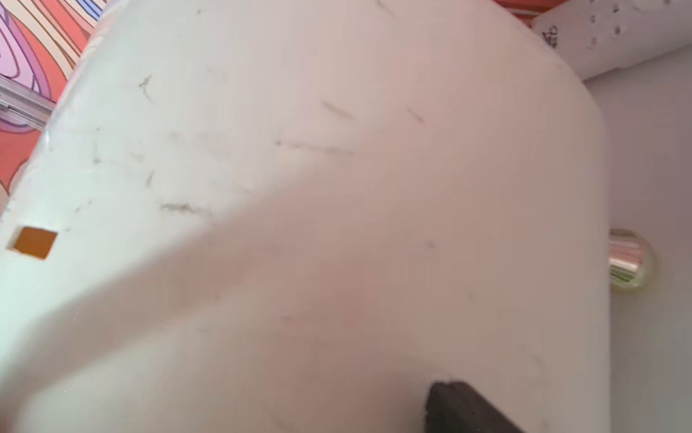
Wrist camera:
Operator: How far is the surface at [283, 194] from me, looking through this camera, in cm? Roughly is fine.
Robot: 10 cm.
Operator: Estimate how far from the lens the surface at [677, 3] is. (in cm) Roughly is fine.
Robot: Its depth is about 27 cm.
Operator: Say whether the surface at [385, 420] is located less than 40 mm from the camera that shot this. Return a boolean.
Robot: false
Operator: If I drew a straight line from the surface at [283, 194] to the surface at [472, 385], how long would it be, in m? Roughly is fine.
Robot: Best guess: 0.05 m.
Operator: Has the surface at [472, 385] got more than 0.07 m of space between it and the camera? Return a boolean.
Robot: true
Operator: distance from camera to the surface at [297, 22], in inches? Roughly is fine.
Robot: 5 in or so.
